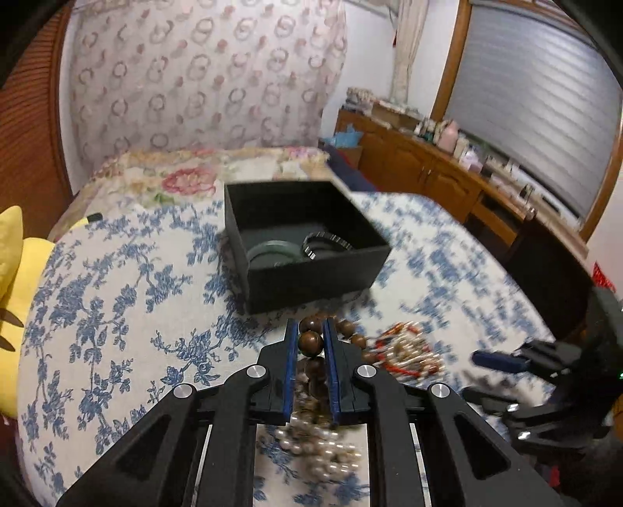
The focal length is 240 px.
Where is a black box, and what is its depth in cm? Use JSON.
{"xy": [308, 242], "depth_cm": 25.4}
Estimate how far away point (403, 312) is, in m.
0.23
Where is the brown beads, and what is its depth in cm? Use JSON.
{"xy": [310, 339], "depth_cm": 10.8}
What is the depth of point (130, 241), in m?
0.22
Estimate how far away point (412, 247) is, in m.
0.32
